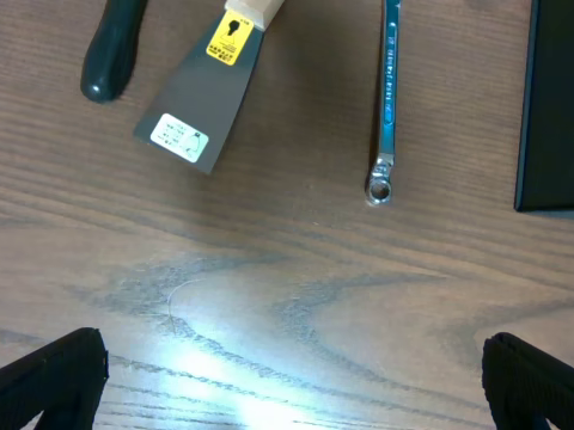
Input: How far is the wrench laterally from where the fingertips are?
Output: 5.1 cm to the right
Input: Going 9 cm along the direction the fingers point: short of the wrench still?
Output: yes
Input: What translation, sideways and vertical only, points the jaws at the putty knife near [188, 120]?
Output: 6.3 cm to the left, then 2.2 cm up
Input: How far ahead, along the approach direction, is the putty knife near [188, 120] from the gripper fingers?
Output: 15.8 cm
